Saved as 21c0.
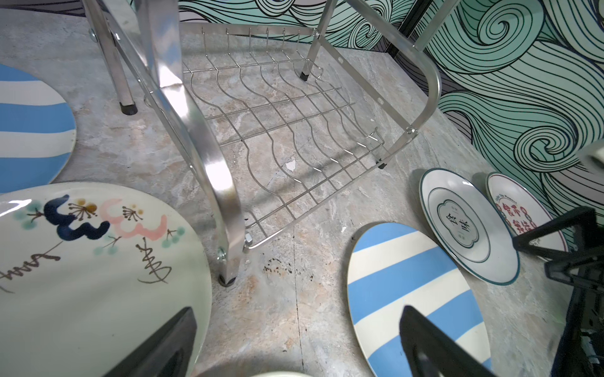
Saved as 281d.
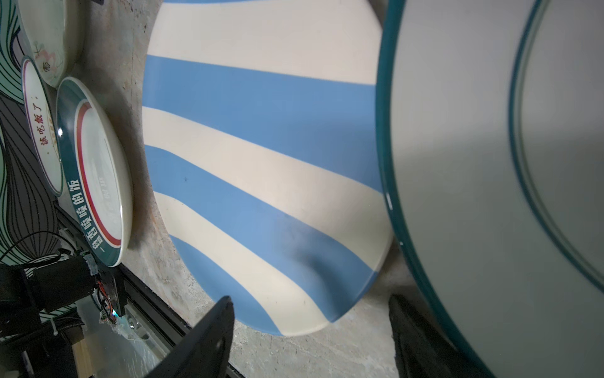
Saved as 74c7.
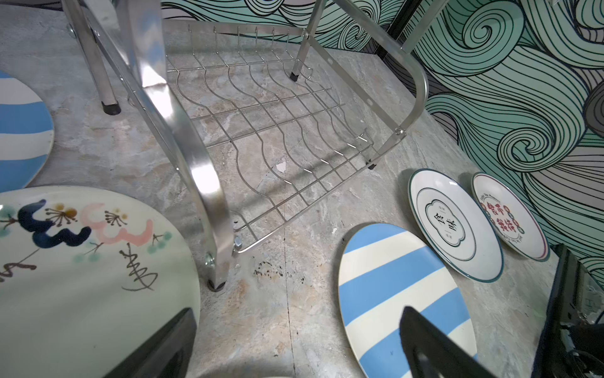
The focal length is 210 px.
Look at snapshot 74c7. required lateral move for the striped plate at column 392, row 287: Right.
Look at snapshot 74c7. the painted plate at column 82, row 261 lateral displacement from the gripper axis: 6.7 inches left.
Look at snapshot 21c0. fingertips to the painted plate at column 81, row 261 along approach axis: 2.8 inches.
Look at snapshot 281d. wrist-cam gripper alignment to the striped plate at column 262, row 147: 1.0 inches left, 2.0 inches up.
